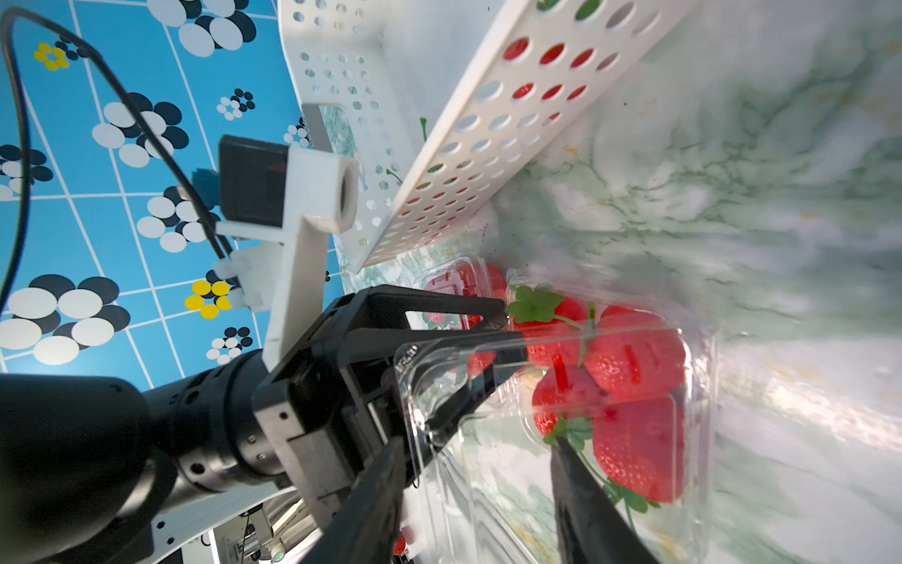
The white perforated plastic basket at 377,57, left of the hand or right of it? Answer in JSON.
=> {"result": "left"}
